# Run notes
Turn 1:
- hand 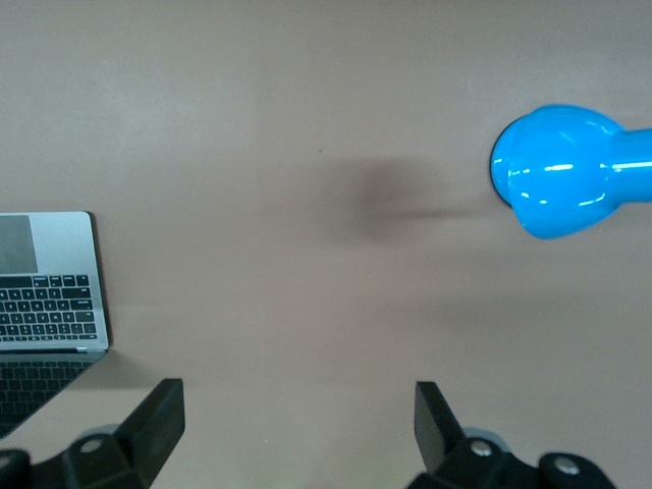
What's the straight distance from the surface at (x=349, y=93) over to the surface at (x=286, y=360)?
About 15.8 in
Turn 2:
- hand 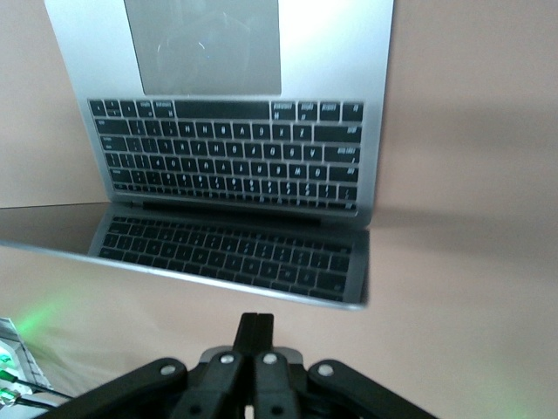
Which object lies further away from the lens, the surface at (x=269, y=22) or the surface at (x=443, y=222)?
The surface at (x=443, y=222)
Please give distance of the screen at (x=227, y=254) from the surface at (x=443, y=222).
About 7.9 in
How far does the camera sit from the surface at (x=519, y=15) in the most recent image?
About 9.0 in
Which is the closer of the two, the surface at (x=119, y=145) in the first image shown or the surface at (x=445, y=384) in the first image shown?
The surface at (x=119, y=145) in the first image shown
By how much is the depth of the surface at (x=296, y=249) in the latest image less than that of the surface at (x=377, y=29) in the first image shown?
8.3 in
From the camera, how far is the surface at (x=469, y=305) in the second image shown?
About 13.5 in
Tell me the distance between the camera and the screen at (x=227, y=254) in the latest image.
About 12.1 in
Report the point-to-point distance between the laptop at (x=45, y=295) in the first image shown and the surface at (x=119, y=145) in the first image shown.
About 9.8 in
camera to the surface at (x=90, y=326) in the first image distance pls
About 22.9 in
